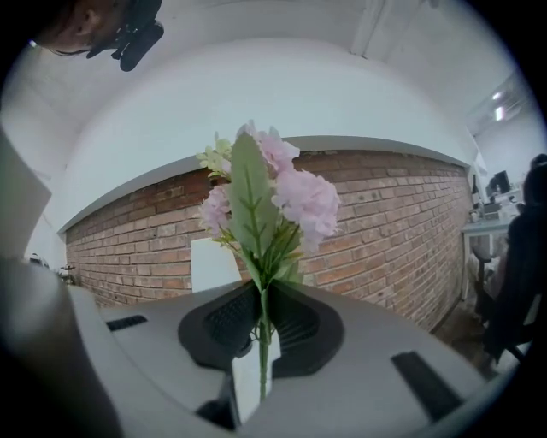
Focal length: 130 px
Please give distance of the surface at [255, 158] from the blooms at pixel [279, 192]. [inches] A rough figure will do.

1

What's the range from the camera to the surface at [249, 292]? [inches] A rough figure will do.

3

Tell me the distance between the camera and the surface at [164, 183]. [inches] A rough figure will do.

21

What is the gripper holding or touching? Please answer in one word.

Flowers

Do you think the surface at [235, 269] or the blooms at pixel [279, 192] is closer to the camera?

blooms at pixel [279, 192]

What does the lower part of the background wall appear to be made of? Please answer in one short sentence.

It appears to be made of brick.

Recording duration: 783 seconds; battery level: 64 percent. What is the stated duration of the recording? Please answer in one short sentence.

The recording lasts 783 seconds.

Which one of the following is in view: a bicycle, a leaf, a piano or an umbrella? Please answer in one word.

Leaf

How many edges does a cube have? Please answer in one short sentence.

A cube has twelve edges.

